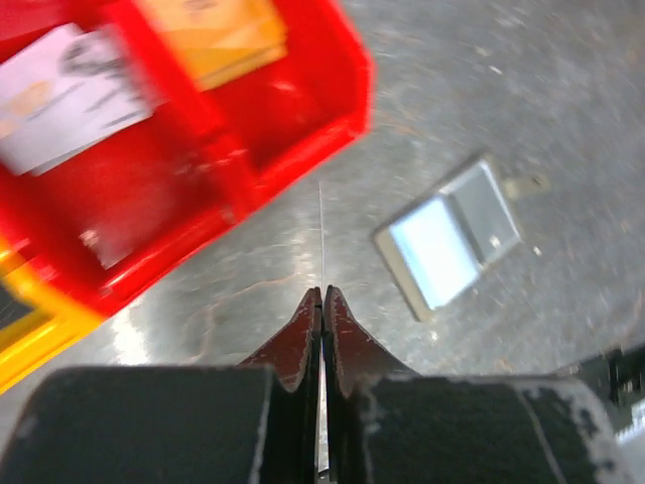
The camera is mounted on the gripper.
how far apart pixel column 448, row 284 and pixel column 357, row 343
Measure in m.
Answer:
0.318 m or so.
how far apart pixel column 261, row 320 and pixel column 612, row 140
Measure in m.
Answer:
0.483 m or so.
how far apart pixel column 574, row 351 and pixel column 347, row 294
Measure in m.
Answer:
0.324 m or so.
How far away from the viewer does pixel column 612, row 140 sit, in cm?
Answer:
Looks like 49.1 cm.
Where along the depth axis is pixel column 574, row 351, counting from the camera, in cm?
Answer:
Maybe 48.2 cm.
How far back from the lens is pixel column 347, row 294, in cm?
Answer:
Pixel column 347, row 294 sits about 35.8 cm away.
